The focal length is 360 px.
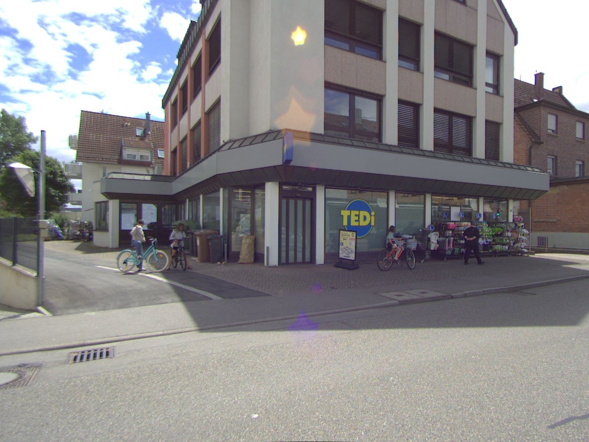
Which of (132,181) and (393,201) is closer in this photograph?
(393,201)

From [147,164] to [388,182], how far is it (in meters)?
30.5

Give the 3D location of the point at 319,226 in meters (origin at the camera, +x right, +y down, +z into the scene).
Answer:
(0.85, 0.18, 11.98)

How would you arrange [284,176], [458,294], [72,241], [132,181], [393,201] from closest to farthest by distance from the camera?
[458,294]
[284,176]
[393,201]
[132,181]
[72,241]

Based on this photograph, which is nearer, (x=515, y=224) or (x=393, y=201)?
(x=393, y=201)

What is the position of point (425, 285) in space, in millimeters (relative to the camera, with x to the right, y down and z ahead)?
(3362, 1585, 9090)

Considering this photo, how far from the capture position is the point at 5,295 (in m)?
8.77

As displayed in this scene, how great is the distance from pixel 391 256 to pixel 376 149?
340 centimetres

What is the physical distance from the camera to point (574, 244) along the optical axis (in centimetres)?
2181

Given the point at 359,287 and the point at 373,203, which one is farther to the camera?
the point at 373,203

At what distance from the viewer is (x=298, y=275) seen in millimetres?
9643

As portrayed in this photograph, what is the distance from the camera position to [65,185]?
43.3m

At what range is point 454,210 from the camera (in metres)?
15.1

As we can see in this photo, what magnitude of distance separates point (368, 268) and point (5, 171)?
43248 millimetres

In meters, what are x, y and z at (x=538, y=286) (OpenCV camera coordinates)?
(6.52, 1.67, 9.32)

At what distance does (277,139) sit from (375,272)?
4.65 meters

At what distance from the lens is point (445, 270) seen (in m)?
11.0

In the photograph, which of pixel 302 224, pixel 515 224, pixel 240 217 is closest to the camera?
pixel 302 224

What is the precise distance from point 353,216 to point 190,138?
10446 millimetres

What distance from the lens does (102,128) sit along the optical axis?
38261 mm

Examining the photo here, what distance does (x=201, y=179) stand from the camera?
15043 mm

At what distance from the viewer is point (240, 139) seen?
11742 mm

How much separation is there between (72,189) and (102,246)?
81.3 ft
